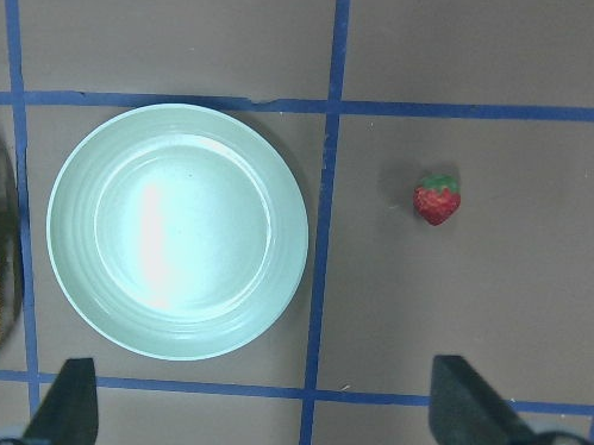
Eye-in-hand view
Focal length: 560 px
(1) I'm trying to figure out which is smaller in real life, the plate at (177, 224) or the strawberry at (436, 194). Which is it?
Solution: The strawberry.
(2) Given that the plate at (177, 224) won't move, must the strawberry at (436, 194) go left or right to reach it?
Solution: Left.
